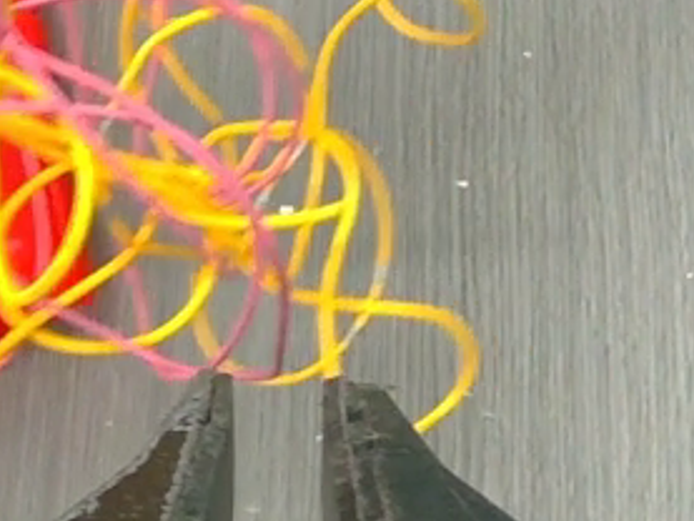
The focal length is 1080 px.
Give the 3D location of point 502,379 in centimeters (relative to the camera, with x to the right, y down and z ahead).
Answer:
(4.8, 3.7, 33.8)

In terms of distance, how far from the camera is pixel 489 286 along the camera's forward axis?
0.35 metres

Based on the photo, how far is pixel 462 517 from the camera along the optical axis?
0.10 metres

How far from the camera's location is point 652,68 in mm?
352

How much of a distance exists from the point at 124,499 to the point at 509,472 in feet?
0.80

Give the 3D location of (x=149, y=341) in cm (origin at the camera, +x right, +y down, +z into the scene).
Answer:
(-7.0, 2.9, 37.8)

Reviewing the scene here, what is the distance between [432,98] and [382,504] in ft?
0.94

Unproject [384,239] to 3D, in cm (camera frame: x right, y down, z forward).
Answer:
(1.2, -0.7, 35.7)

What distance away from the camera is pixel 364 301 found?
356 mm

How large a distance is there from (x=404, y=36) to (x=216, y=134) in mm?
75

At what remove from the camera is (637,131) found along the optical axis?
34.7 cm

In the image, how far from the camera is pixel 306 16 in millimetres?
399

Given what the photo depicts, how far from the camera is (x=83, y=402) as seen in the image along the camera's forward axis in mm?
382

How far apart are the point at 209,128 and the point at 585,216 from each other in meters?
0.14

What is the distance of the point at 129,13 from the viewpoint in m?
0.41

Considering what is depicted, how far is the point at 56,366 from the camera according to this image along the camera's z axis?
15.34 inches
